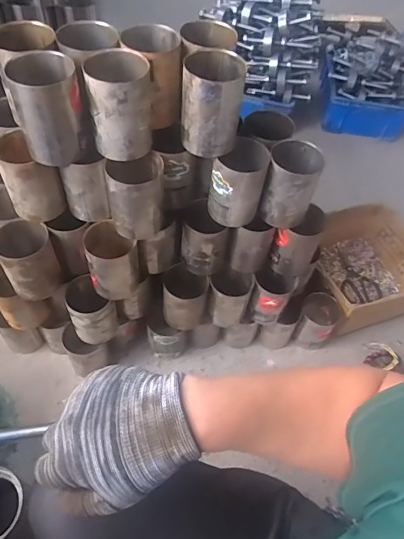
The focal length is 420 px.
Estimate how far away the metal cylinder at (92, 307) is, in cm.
84.9
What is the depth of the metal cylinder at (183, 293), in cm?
89.0
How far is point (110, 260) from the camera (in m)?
0.743
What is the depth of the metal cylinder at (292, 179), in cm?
75.2
